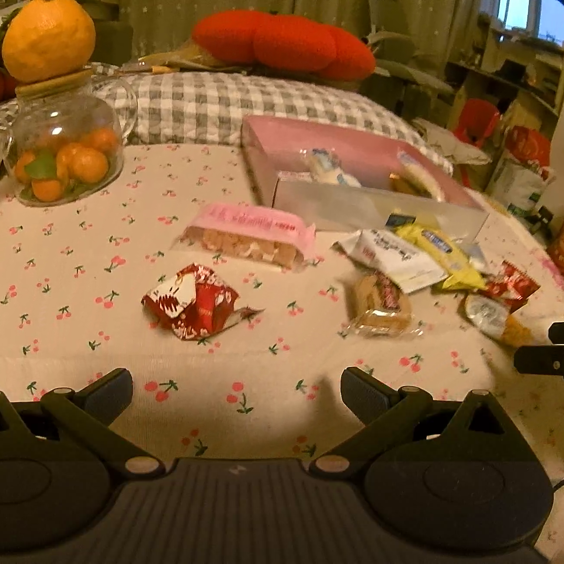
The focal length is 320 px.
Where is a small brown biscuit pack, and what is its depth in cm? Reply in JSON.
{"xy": [379, 301], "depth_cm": 19.2}
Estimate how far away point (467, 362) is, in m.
0.182
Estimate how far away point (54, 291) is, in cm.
20.4
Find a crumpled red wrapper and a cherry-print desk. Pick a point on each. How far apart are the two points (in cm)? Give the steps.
Crumpled red wrapper: pixel (195, 301), depth ≈ 17.4 cm
Cherry-print desk: pixel (21, 303), depth ≈ 19.2 cm
Difference across the image ≈ 12.9 cm
Depth difference = 19.2 − 17.4 = 1.8 cm
Straight-line distance = √(difference across the image² + depth difference²) = √(12.9² + 1.8²) = 13.0 cm
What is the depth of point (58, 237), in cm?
24.5
